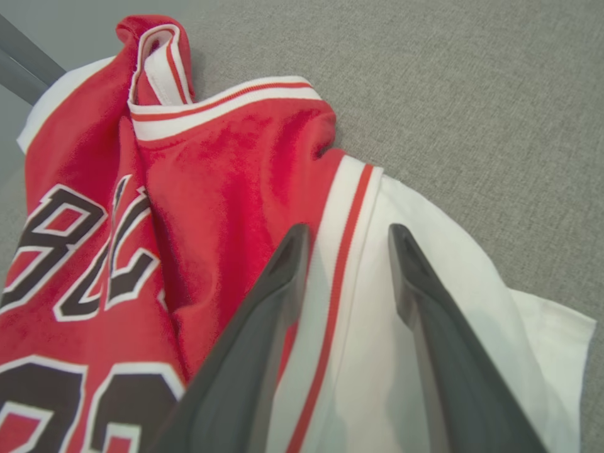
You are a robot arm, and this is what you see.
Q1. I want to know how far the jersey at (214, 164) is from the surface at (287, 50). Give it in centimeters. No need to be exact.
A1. I get 9 cm.

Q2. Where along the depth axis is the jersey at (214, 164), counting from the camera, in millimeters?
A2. 135 mm or so.

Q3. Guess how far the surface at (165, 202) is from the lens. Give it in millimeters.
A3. Maybe 132 mm.

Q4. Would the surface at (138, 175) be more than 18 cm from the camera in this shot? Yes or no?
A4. No.

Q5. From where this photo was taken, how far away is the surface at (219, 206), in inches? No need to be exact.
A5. Depth: 5 in.

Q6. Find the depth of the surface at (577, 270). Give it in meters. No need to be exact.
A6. Roughly 0.10 m from the viewpoint.

